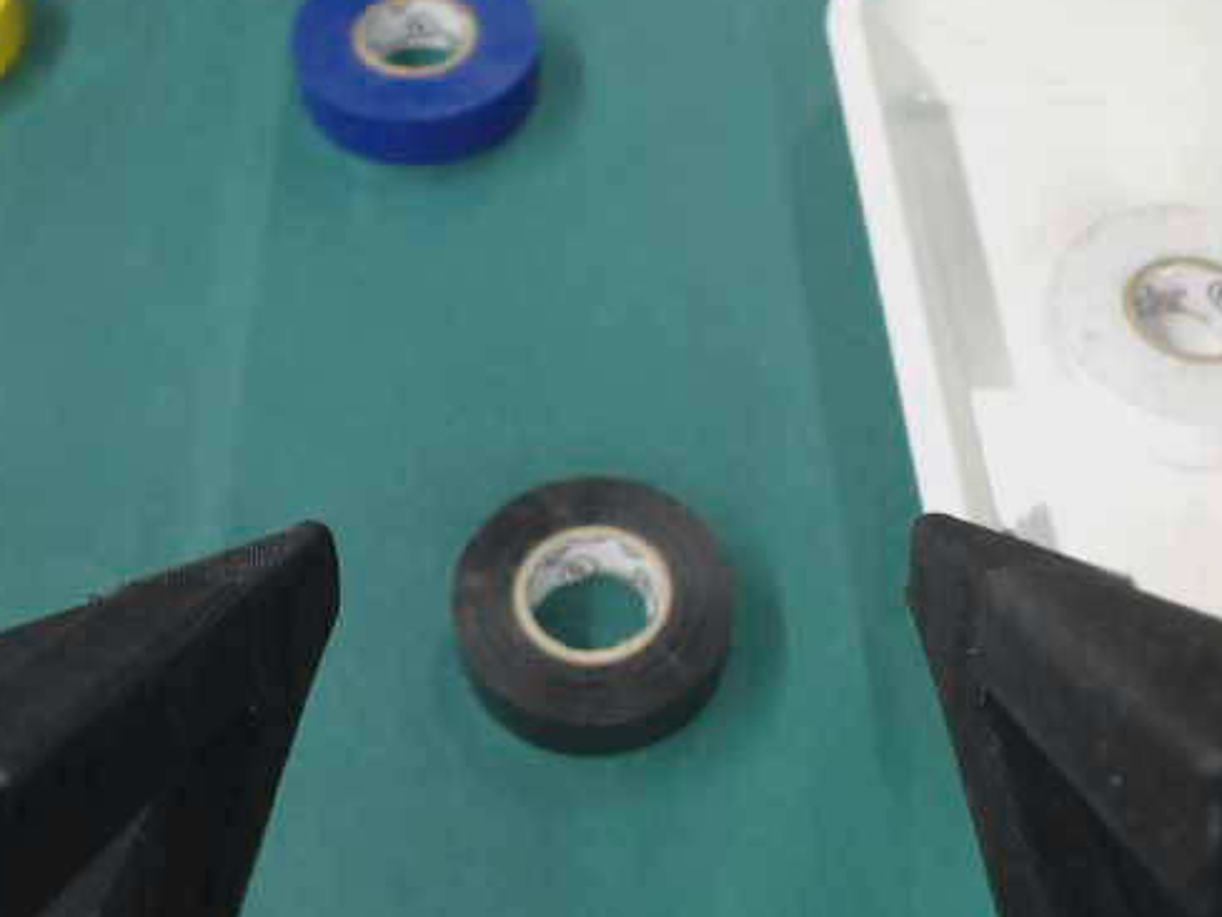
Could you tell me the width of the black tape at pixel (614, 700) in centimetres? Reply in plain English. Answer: Just about 6.5 centimeters.
